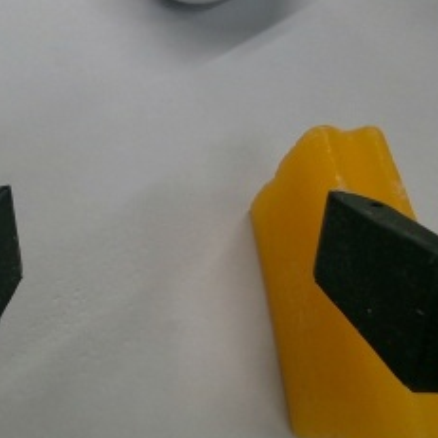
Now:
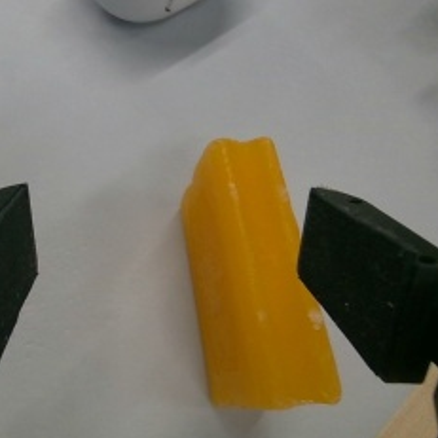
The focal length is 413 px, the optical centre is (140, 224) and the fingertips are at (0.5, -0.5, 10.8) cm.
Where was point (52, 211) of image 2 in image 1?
[107, 209]
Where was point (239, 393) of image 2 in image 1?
[349, 428]
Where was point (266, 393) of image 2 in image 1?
[403, 433]
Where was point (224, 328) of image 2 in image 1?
[323, 348]
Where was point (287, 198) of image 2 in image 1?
[404, 195]
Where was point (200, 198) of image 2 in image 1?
[287, 195]
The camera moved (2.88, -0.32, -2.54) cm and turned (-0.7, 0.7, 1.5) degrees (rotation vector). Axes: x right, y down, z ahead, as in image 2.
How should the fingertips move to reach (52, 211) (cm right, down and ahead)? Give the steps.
In image 1: (107, 209)
Lens distortion: small
Corrected for the turn = (107, 209) rotated by (0.7, -0.7, -1.5) degrees = (101, 205)
Disparity in x = 101 - 52 = 49 px
Pixels from centre = 101 - 140 = -39 px
Depth = (focal length * move right - pixels from centre * move ahead) / disparity = (413 * 2.88 - (-39) * (-2.54)) / 49 = (1189.44 - 99.06) / 49 = 1090.38 / 49 = 22.3 cm
Right of the camera = (x - centre x) * depth / focal length = (52 - 140) * 22.3 / 413 = -4.8 cm
Down from the camera = (y - centre y) * depth / focal length = (211 - 224) * 22.3 / 413 = -0.7 cm
Offset = (right, down, depth) - fingertips = (-4.8, -0.7, 22.3) - (0.5, -0.5, 10.8) = (-5.3, -0.2, 11.5) cm
If I closed now, would that point be between the fingertips? no
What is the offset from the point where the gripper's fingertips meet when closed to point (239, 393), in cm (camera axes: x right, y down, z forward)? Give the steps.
In image 1: (349, 428)
Lens distortion: small
Corrected for the turn = (349, 428) rotated by (0.7, -0.7, -1.5) degrees = (347, 415)
Disparity in x = 347 - 239 = 108 px
Pixels from centre = 347 - 140 = 207 px
Depth = (focal length * move right - pixels from centre * move ahead) / disparity = (413 * 2.88 - 207 * (-2.54)) / 108 = (1189.44 - (-525.78)) / 108 = 1715.22 / 108 = 15.9 cm
Right of the camera = (x - centre x) * depth / focal length = (239 - 140) * 15.9 / 413 = 3.8 cm
Down from the camera = (y - centre y) * depth / focal length = (393 - 224) * 15.9 / 413 = 6.5 cm
Offset = (right, down, depth) - fingertips = (3.8, 6.5, 15.9) - (0.5, -0.5, 10.8) = (3.3, 7.0, 5.1) cm
If I closed now, would that point be between the fingertips? no
